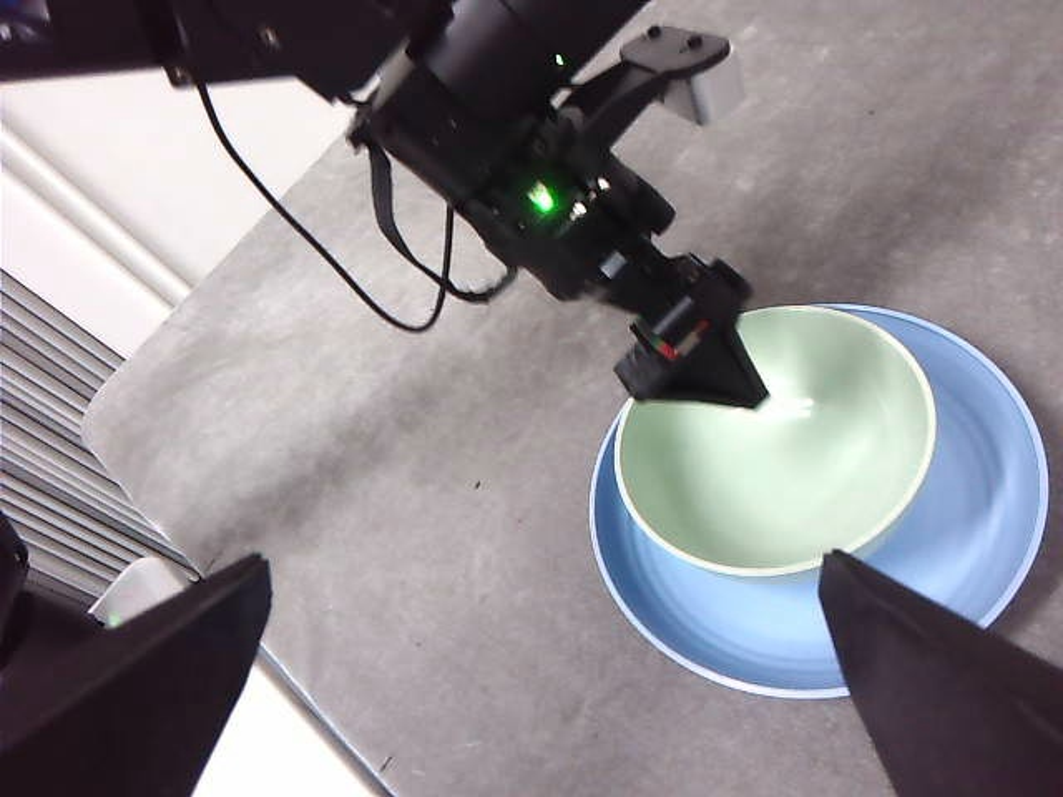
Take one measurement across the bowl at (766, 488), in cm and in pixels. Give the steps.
Actual size ≈ 13.5 cm
Edge pixels: (659, 544), (910, 352)
Size in the image = √((910 − 659)² + (544 − 352)²) = 316 px
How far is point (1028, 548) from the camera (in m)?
0.290
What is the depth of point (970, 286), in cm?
38.9
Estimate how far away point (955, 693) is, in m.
0.087
